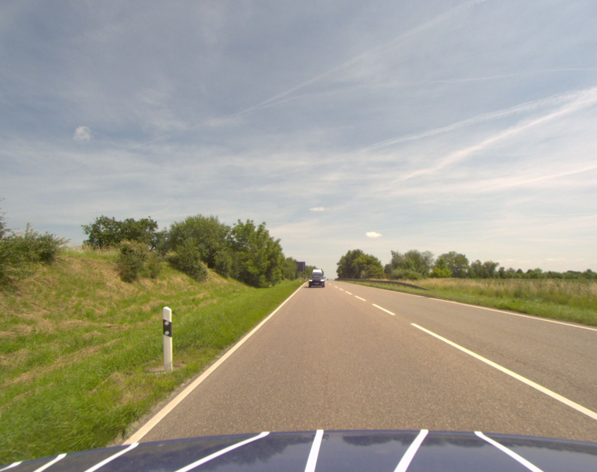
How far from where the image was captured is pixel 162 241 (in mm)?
43865

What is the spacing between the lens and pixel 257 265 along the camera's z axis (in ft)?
115

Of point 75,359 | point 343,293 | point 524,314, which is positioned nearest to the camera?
point 75,359

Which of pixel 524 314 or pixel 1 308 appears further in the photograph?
pixel 524 314

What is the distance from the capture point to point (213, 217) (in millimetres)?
39588

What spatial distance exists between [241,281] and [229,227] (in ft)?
24.5

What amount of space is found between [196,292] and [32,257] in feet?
28.0

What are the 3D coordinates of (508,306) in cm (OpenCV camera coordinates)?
(779, 256, 1062)

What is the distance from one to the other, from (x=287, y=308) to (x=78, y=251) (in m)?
11.9

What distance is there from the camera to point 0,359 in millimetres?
6394

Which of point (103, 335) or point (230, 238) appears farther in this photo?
point (230, 238)

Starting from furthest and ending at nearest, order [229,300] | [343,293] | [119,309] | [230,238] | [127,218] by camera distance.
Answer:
[127,218] > [230,238] > [343,293] > [229,300] > [119,309]

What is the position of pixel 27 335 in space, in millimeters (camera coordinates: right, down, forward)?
(-6329, 2376, 7489)

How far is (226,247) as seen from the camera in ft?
113

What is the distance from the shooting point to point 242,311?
480 inches

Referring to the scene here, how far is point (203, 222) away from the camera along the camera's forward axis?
38805 mm

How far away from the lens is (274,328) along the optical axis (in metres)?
9.35

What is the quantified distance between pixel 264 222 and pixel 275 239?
4.75 metres

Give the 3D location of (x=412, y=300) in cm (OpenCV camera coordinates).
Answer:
(636, 355, 1638)

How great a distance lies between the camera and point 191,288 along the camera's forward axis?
1904cm

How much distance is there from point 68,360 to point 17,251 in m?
3.96

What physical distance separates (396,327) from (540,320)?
434cm

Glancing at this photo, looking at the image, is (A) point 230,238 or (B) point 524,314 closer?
(B) point 524,314
